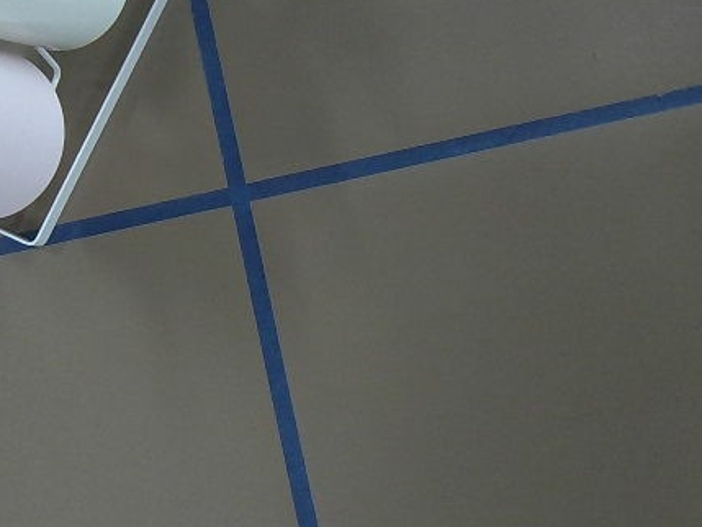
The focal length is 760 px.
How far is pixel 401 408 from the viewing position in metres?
0.412

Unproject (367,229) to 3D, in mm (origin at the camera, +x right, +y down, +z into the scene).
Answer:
(9, -18, 414)

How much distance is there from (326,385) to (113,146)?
17.4 centimetres

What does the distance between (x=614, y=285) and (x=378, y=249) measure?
126mm

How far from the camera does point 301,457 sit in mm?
409

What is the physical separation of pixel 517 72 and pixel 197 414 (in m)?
0.254

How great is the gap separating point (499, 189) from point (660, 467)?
0.167 m

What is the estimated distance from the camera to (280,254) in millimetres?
411

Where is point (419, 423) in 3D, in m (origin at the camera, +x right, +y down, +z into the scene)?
(0.036, 0.084, 0.413)

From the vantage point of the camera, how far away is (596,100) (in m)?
0.422

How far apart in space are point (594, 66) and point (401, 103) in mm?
107

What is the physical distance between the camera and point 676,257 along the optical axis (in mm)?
422

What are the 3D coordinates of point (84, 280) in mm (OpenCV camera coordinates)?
(-145, 10, 405)

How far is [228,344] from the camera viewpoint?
40.8 centimetres

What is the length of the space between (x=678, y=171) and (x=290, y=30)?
22.3 centimetres

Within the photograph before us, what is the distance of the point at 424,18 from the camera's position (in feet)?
1.375

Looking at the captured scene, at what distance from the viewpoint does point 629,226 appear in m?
0.421

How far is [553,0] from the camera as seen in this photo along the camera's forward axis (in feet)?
1.387
